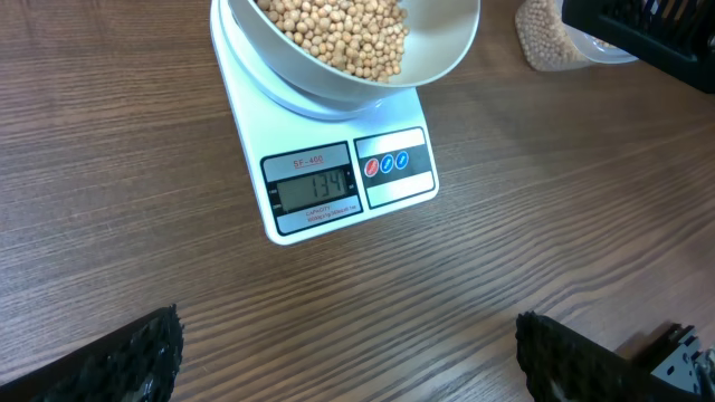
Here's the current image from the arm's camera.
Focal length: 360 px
### Quick one: fingertip distance to the scale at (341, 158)?
[a] 31.3 cm [b] 18.7 cm
b

### Quick one: fingertip distance to the white bowl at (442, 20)?
[a] 37.6 cm [b] 24.0 cm
b

